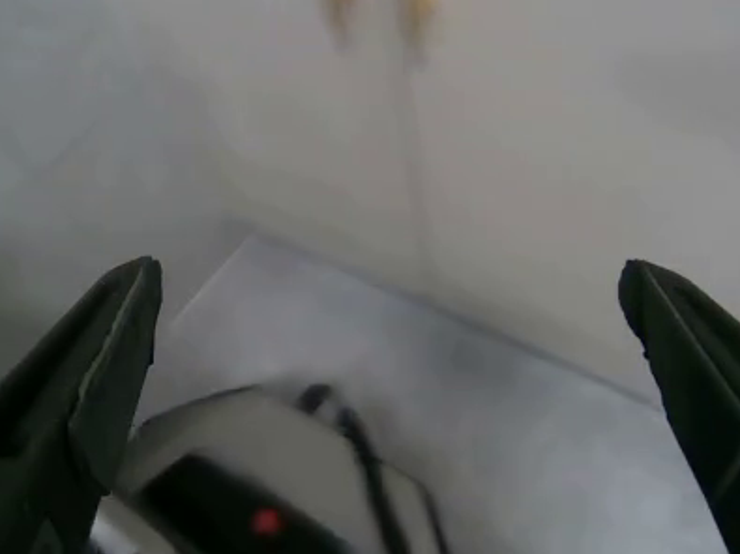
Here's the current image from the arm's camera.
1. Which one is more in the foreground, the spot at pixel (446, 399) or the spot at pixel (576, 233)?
That would be the spot at pixel (576, 233).
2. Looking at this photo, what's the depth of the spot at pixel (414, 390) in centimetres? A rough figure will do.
Estimated at 93 cm.
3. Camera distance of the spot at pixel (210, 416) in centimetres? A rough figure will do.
70 cm or so.
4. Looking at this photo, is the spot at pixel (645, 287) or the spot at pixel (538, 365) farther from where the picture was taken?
The spot at pixel (538, 365) is further.
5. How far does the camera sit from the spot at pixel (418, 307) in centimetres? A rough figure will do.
Approximately 98 cm.
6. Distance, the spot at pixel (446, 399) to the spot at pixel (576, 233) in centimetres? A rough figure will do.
Roughly 39 cm.
